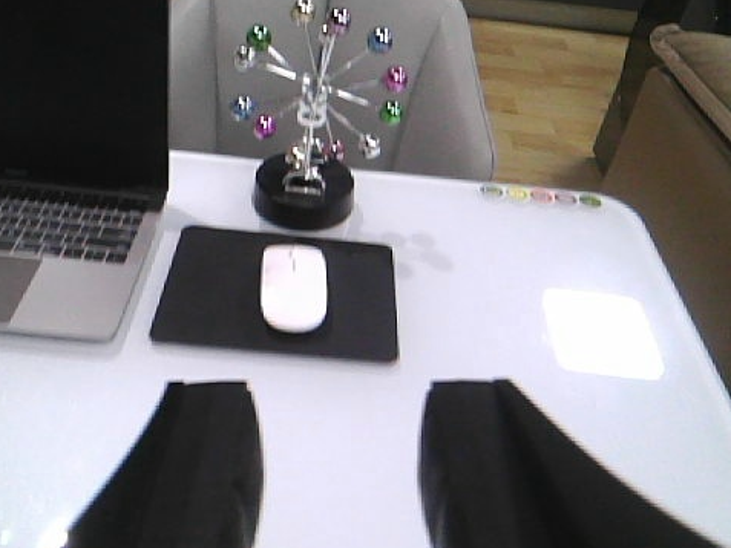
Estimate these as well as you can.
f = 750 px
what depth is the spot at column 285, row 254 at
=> 68.3 centimetres
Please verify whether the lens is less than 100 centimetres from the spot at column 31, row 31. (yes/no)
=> yes
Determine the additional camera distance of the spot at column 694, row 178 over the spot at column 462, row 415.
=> 127.1 centimetres
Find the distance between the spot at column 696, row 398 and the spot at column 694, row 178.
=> 83.7 centimetres
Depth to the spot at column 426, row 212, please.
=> 80.0 centimetres
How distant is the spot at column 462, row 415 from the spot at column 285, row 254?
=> 58.4 centimetres
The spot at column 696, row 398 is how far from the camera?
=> 65.0 centimetres
